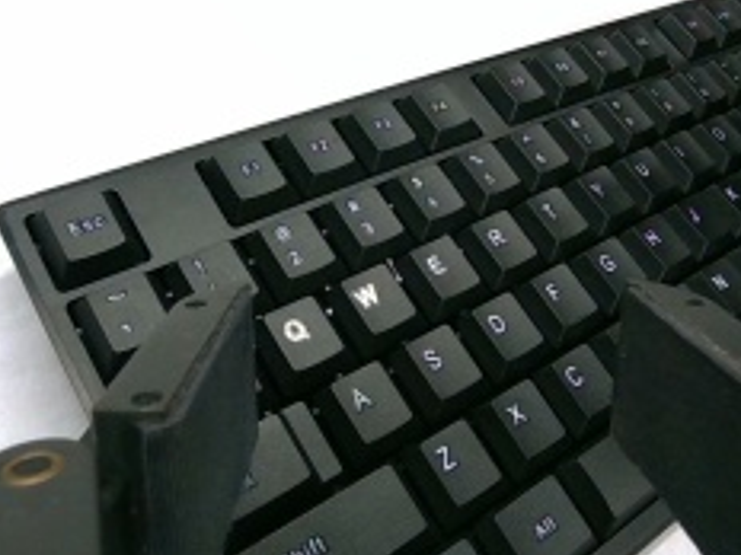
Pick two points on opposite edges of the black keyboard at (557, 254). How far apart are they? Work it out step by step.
Real size ≈ 13.3 cm
Edges: (499, 58), (645, 544)
Size in pixels = √((645 − 499)² + (544 − 58)²) = 507 px
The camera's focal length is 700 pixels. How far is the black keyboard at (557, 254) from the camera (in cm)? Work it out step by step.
Depth = focal length × real size / size in pixels = 700 × 13.3 / 507 = 18.4 cm
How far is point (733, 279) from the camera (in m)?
0.184
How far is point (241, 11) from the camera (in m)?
0.217
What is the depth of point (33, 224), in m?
0.142
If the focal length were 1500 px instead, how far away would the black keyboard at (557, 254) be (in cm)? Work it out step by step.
Depth = focal length × real size / size in pixels = 1500 × 13.3 / 507 = 39.3 cm
